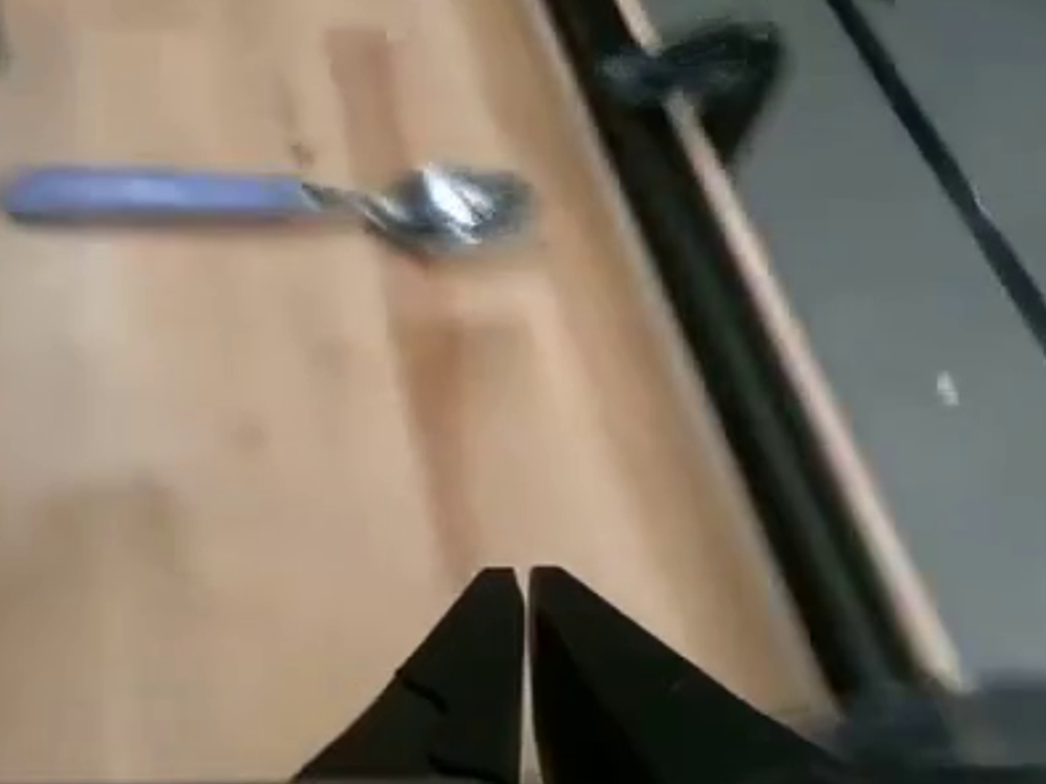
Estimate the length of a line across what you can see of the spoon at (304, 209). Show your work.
Actual size ≈ 16.6 cm
Endpoints: (1, 209), (530, 209)
Size in the image = 530 - 1 = 529 px
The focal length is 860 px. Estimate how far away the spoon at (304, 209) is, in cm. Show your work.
Distance from the camera = focal length × actual size / size in the image = 860 × 16.6 / 529 = 27.0 cm
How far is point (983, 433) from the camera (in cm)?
145.7
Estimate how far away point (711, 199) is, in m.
0.29
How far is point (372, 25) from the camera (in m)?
0.32
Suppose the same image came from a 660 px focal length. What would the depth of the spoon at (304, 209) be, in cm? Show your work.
Distance from the camera = focal length × actual size / size in the image = 660 × 16.6 / 529 = 20.7 cm
